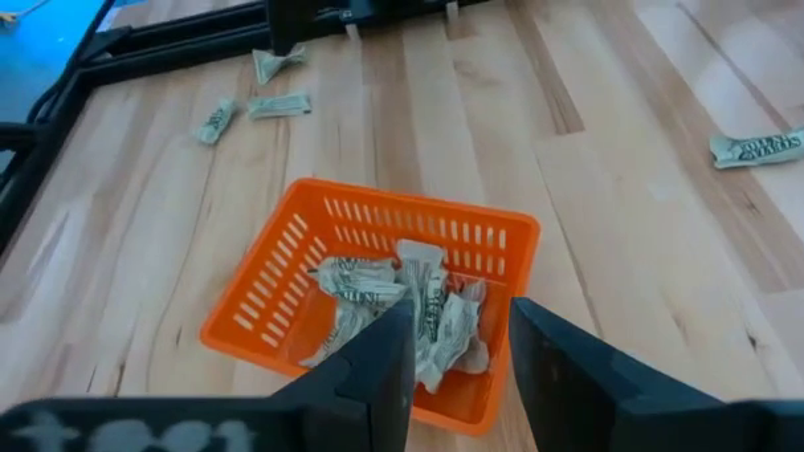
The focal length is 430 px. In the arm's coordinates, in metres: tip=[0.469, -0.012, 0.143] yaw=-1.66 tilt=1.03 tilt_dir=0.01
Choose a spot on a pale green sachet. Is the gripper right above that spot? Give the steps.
Pale green sachet: pixel (778, 147)
Where the gripper would land: (485, 417)
Error right in the picture ~ 0.206 m
Error up in the picture ~ 0.172 m
Picture right, in the arm's axes = (cos(yaw), sin(yaw)) = (cos(-1.66), sin(-1.66)) = (-0.089, -0.996)
Picture up, in the arm's axes = (-sin(yaw), cos(yaw)) = (0.996, -0.089)
Move = error right * picture right + error up * picture up = 0.206 * (-0.089, -0.996) + 0.172 * (0.996, -0.089) = (0.153, -0.220) m
New position = tip + move = (0.469, -0.012) + (0.153, -0.220) = (0.622, -0.232) m
Distance to move = sqrt(0.153**2 + (-0.220)**2) = 0.268 m
Lined up (within 0.02 m)? 0.268 >= 0.02, so no
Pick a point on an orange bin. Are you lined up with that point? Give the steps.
Orange bin: pixel (337, 219)
Where the gripper would land: (485, 417)
Error right in the picture ~ -0.086 m
Error up in the picture ~ 0.132 m
Picture right, in the arm's axes = (cos(yaw), sin(yaw)) = (cos(-1.66), sin(-1.66)) = (-0.089, -0.996)
Picture up, in the arm's axes = (-sin(yaw), cos(yaw)) = (0.996, -0.089)
Move = error right * picture right + error up * picture up = -0.086 * (-0.089, -0.996) + 0.132 * (0.996, -0.089) = (0.139, 0.074) m
New position = tip + move = (0.469, -0.012) + (0.139, 0.074) = (0.608, 0.062) m
Distance to move = sqrt(0.139**2 + 0.074**2) = 0.157 m
Lined up (within 0.02 m)? 0.157 >= 0.02, so no
